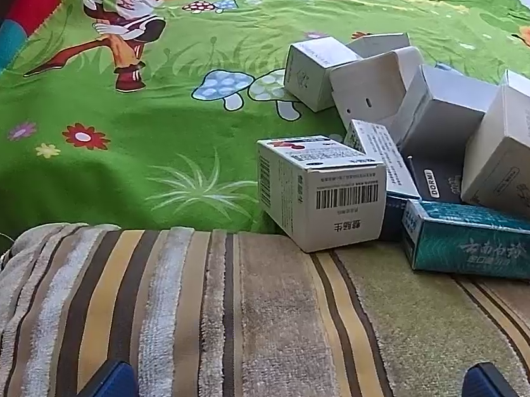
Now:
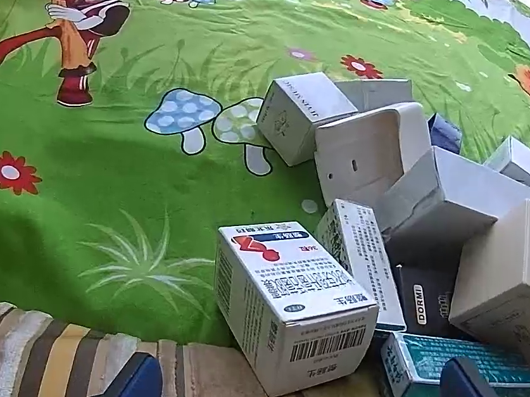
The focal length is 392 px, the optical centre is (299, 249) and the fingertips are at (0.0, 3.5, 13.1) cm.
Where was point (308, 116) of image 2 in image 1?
[321, 64]
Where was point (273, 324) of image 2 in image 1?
[299, 176]
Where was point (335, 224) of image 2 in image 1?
[353, 136]
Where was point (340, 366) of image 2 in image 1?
[364, 225]
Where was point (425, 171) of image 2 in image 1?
[418, 83]
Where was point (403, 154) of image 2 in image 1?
[405, 84]
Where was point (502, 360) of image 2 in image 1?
[512, 218]
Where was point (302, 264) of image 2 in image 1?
[323, 149]
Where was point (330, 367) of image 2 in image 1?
[354, 223]
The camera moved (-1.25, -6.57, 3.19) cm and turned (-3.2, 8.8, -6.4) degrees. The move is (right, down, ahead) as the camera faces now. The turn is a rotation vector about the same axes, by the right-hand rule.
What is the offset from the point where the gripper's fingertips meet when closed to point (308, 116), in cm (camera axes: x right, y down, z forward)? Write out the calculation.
Same point in image 1: (321, 64)
Lens distortion: too large to triangulate
Estimated depth ≈ 21.0 cm
Right of the camera ≈ 0.5 cm
Down from the camera ≈ -7.4 cm
From the fingertips = (right, down, depth) − fingertips = (0.5, -7.4, 21.0) − (0.0, 3.5, 13.1) = (0.5, -10.9, 7.9) cm
Is that point where the fingertips would close? no
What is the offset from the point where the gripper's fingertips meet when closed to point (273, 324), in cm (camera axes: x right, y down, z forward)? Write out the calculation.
Same point in image 1: (299, 176)
Lens distortion: small
Without the rotation = (299, 176) rotated by (3.2, -8.8, 6.4) degrees = (248, 149)
Disparity in y = 149 − 324 = -175 px
Pixels from centre = 149 − 249 = -100 px
Depth = (focal length × move down − pixels from centre × move ahead) ÷ disparity = (392 × (-6.57) − (-100) × 3.19) ÷ (-175) = (-2575.44 − (-319)) ÷ (-175) = -2256.44 ÷ (-175) = 12.9 cm
Right of the camera = (x − centre x) × depth ÷ focal length = (273 − 299) × 12.9 ÷ 392 = -0.9 cm
Down from the camera = (y − centre y) × depth ÷ focal length = (324 − 249) × 12.9 ÷ 392 = 2.5 cm
From the fingertips = (right, down, depth) − fingertips = (-0.9, 2.5, 12.9) − (0.0, 3.5, 13.1) = (-0.9, -1.0, -0.2) cm
Is that point where the fingertips would close? yes
